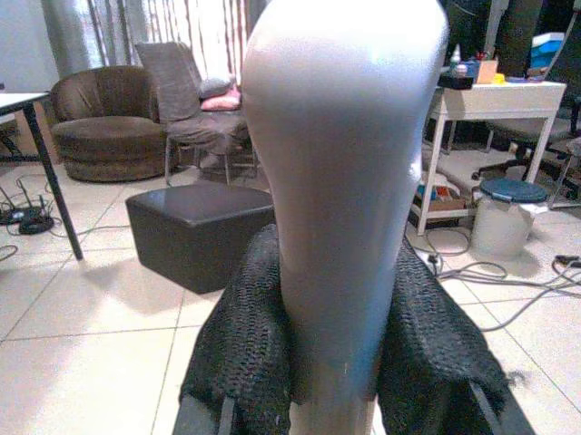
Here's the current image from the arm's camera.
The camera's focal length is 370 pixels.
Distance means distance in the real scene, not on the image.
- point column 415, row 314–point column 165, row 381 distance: 104.7 centimetres
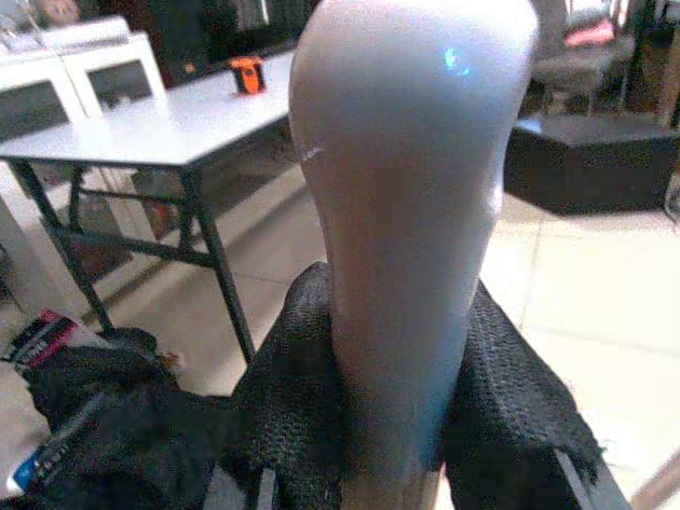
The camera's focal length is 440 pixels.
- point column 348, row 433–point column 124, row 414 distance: 95.2 centimetres
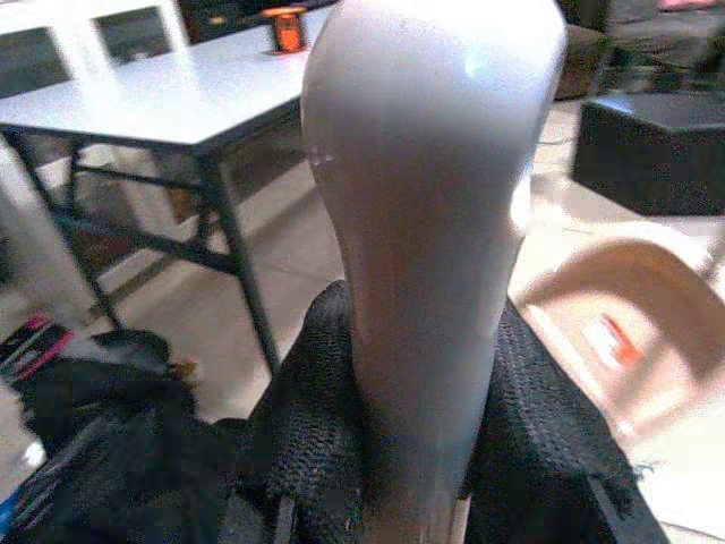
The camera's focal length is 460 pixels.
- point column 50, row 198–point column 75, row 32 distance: 56.6 centimetres
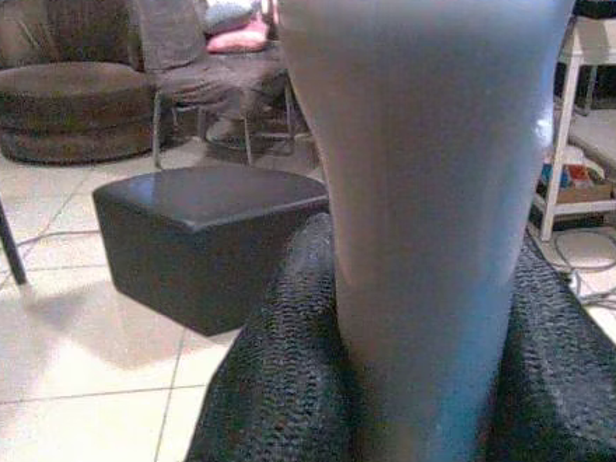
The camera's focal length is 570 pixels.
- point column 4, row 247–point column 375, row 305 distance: 159.3 centimetres
